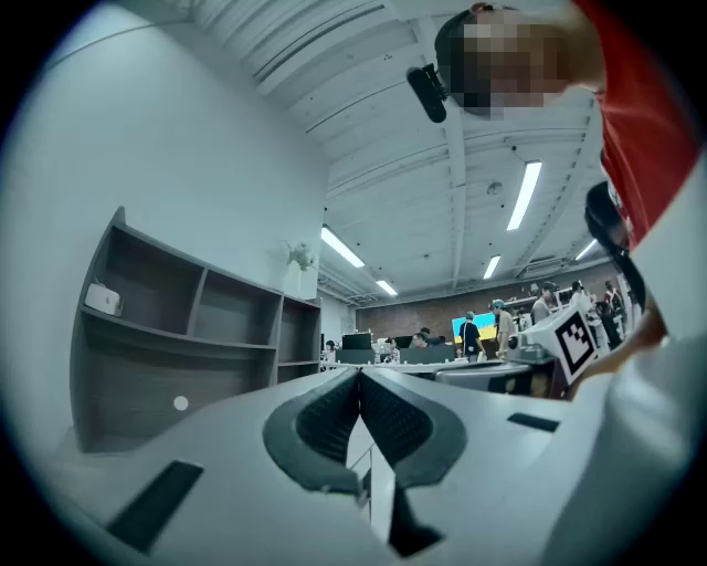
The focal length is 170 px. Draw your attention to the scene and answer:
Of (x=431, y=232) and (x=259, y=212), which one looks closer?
(x=259, y=212)

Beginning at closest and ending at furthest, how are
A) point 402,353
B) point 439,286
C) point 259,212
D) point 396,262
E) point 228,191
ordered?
point 228,191, point 259,212, point 402,353, point 396,262, point 439,286

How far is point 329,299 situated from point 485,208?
3.826 metres

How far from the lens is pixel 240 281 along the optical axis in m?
0.508

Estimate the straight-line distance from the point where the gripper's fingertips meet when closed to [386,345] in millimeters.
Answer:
3063

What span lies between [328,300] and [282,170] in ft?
11.591

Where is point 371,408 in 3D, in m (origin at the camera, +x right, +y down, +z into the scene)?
(0.010, 0.079, 0.090)

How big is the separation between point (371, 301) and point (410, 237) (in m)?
2.493

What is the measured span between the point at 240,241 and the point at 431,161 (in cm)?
200.7

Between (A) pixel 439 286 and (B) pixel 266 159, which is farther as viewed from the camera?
(A) pixel 439 286

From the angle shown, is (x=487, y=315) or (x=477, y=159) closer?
(x=477, y=159)

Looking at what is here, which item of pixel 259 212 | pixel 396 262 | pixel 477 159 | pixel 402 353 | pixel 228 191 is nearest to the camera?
pixel 228 191

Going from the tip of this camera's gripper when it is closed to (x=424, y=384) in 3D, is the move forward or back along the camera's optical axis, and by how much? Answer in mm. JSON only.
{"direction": "back", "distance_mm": 30}

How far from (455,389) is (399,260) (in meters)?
3.677

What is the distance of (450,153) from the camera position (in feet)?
4.353

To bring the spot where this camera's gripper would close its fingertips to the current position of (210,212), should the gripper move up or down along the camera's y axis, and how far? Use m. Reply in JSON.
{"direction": "up", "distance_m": 0.346}

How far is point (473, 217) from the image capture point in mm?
2264

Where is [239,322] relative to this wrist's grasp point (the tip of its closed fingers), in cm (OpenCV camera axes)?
(-47.6, 10.3, 47.3)

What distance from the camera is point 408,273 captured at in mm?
4142

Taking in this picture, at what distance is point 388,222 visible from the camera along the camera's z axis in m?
2.528

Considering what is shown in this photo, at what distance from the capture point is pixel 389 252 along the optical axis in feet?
10.889

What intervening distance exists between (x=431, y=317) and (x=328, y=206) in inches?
155.82

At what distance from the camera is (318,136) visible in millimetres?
1331

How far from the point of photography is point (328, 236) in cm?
215.6

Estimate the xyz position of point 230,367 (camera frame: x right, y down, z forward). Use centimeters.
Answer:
(-47.1, 31.8, 50.1)

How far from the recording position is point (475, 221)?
2.354m

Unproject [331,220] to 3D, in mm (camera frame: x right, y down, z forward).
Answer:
(-363, -990, 2497)
